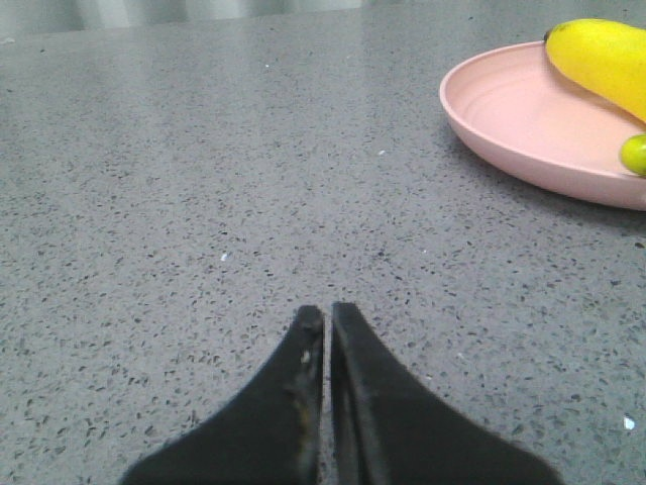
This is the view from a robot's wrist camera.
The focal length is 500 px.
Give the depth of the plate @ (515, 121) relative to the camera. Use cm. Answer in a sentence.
As far as I can tell, the plate @ (515, 121) is 30.6 centimeters from the camera.
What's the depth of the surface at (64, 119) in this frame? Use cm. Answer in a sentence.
From where the picture was taken, the surface at (64, 119) is about 37.0 centimeters away.
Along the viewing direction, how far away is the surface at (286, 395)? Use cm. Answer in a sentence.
Relative to the camera, the surface at (286, 395) sits at a depth of 7.3 centimeters.
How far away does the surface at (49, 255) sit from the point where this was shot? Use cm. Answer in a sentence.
From the viewpoint of this photo, the surface at (49, 255) is 23.0 centimeters away.
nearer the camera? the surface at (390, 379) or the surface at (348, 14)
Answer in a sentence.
Of the surface at (390, 379) and the surface at (348, 14), the lower depth value goes to the surface at (390, 379).
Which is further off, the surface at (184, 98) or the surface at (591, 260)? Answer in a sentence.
Comparing the surface at (591, 260) and the surface at (184, 98), the more distant object is the surface at (184, 98).
